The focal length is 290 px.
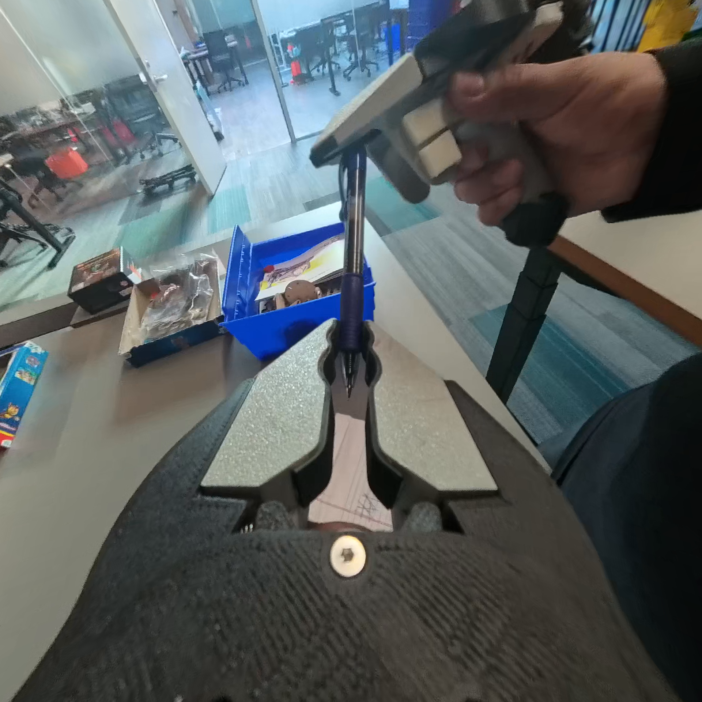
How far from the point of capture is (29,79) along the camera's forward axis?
107.96 inches

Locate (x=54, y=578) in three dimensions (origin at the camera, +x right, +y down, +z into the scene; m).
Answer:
(-0.326, 0.250, 0.324)

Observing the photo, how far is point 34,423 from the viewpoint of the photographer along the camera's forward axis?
476 mm

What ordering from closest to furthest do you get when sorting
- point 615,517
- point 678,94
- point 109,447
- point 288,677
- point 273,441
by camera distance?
point 288,677
point 273,441
point 678,94
point 615,517
point 109,447

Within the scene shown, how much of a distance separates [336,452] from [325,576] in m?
0.318

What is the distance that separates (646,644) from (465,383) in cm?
24.6

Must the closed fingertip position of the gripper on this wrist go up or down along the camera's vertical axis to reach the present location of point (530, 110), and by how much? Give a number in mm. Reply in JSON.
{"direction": "up", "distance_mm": 117}

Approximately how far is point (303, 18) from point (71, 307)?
404.3 cm

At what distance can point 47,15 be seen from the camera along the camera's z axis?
8.340 ft

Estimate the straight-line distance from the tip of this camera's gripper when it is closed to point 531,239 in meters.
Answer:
0.152

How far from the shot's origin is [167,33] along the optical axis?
275.3cm

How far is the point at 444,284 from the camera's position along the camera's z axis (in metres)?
1.599

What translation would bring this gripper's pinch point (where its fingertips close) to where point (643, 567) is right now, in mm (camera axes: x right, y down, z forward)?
(184, 151, 33)

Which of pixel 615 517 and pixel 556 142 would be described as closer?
pixel 556 142

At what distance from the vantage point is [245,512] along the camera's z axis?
0.198ft

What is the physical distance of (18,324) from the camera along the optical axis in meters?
0.677

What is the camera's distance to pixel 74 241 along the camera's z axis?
3.006 meters

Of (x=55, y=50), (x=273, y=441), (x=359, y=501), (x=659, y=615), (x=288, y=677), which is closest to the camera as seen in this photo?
(x=288, y=677)

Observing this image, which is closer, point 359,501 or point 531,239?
point 531,239

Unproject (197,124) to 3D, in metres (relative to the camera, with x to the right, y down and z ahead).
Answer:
(-1.569, -2.320, 3.012)

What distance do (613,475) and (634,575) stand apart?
0.066 m

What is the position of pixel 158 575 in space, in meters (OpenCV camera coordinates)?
(-0.033, 0.038, 0.050)

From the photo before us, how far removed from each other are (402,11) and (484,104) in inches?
190.23

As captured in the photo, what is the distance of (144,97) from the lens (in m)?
3.344

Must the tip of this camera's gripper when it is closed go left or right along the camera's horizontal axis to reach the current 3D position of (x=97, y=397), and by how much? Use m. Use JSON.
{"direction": "left", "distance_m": 0.417}

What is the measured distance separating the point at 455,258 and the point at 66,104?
4.206m

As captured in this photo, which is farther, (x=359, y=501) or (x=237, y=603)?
(x=359, y=501)
